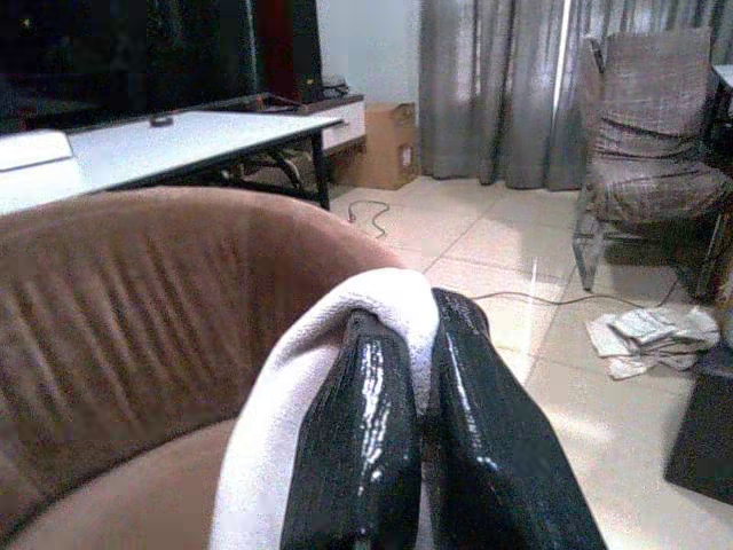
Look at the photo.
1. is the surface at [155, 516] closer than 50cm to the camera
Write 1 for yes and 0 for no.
0
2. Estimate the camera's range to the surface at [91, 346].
approx. 64.7cm
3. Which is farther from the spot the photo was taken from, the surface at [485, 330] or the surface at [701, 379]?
the surface at [701, 379]
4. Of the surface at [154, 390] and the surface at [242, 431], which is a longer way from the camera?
the surface at [154, 390]
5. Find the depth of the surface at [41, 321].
approx. 62.2cm
